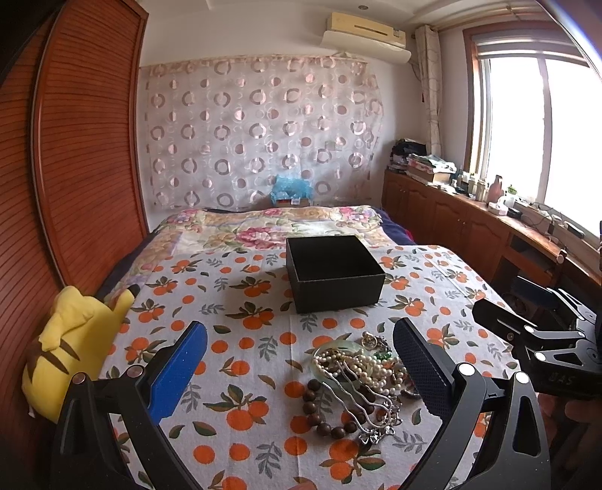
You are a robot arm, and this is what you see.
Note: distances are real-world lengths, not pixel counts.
### Please estimate how far pixel (418, 436) lies from pixel (106, 275).
Approximately 1.126 metres

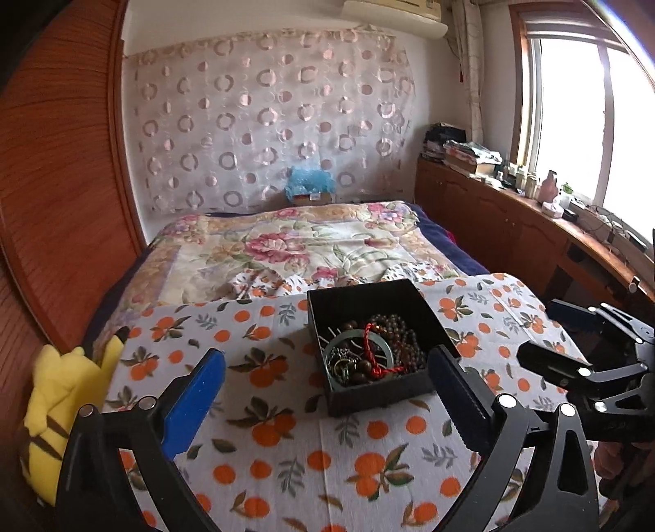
### Please estimate how far pixel (457, 87) lies from pixel (387, 171).
Approximately 1.140 metres

